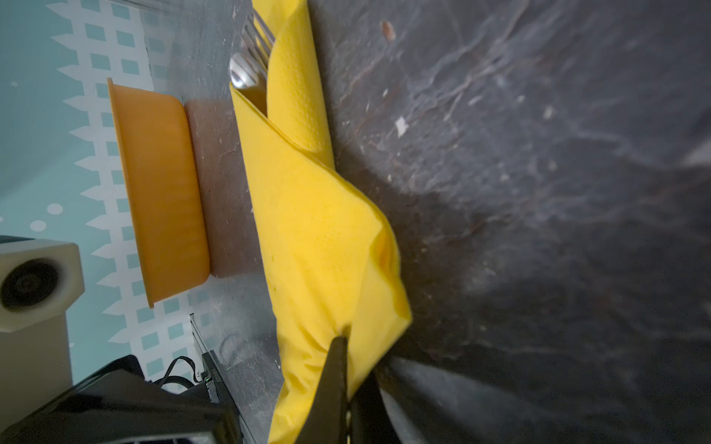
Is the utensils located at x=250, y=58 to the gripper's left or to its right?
With the gripper as reference, the utensils located at x=250, y=58 sits to the left.

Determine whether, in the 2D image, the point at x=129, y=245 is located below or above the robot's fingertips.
The point at x=129, y=245 appears above the robot's fingertips in the 2D image.

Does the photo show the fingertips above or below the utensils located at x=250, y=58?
The fingertips appear below the utensils located at x=250, y=58 in the photo.

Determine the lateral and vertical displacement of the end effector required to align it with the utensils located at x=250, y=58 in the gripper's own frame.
The sideways and vertical offset from the gripper's axis to the utensils located at x=250, y=58 is 4.6 cm to the left and 9.6 cm up.

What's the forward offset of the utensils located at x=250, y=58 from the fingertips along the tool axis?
The forward offset of the utensils located at x=250, y=58 from the gripper's fingertips along the gripper's axis is 8.0 cm.

